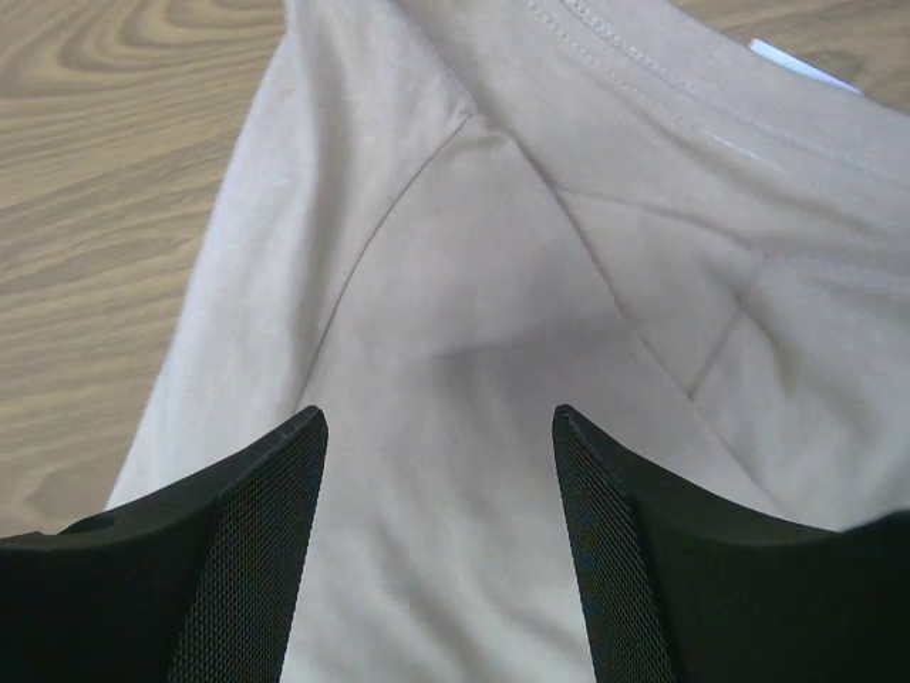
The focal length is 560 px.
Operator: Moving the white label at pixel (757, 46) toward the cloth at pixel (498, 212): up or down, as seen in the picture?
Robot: down
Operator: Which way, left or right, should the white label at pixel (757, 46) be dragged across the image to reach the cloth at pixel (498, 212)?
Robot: left
